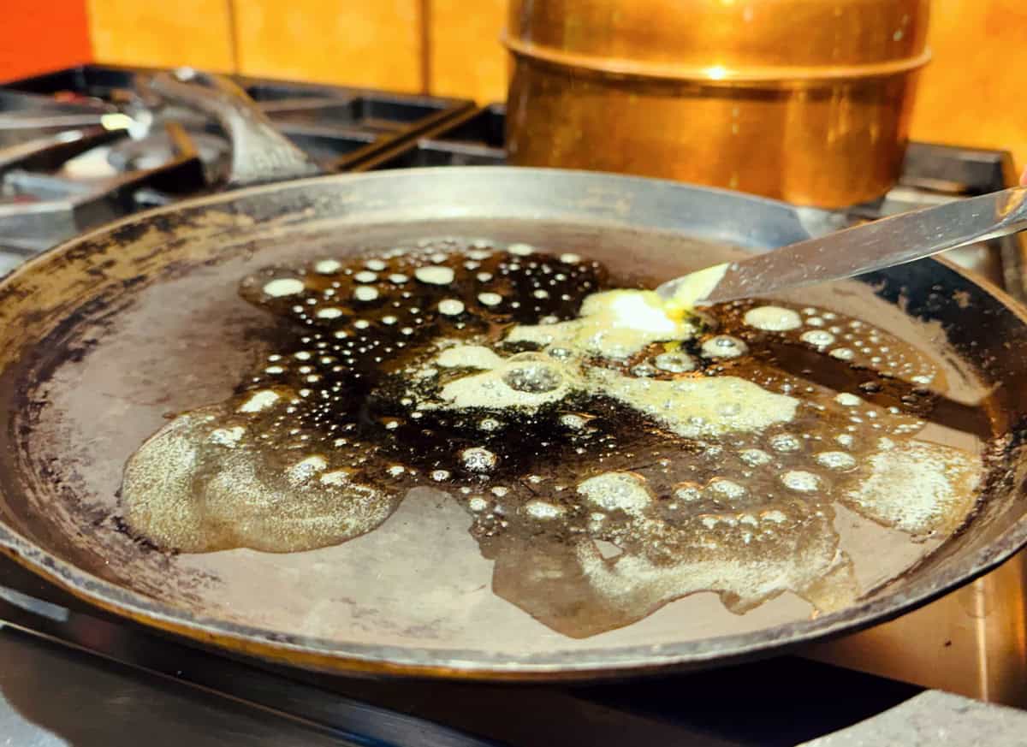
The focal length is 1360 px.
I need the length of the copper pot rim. 17.8 centimetres
